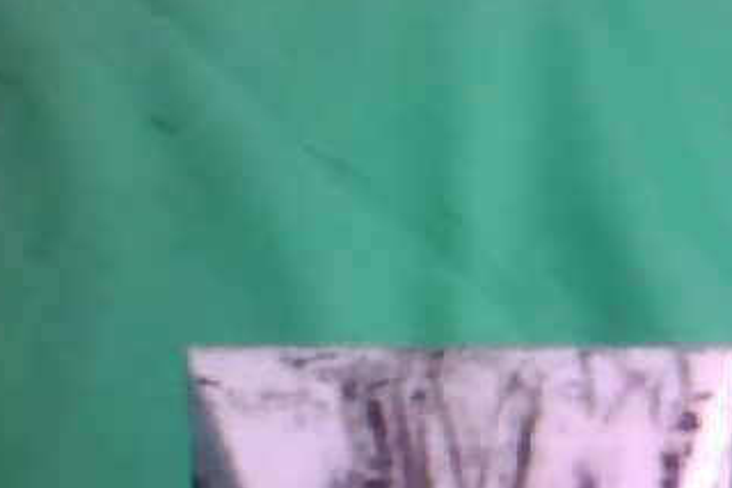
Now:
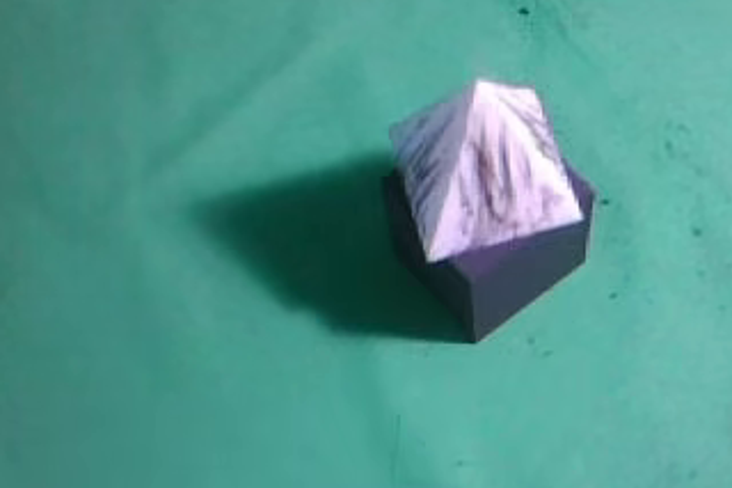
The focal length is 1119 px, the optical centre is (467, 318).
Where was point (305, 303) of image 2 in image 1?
out of view
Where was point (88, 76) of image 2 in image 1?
out of view
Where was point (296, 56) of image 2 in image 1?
out of view
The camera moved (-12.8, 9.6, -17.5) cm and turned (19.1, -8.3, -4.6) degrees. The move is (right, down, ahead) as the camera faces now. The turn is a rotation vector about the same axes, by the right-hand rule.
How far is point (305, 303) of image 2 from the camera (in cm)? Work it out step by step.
Same point in image 1: out of view, so can't triangulate
Estimated depth ≈ 48.6 cm
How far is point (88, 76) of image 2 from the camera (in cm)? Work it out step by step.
Same point in image 1: out of view, so can't triangulate
Estimated depth ≈ 55.0 cm
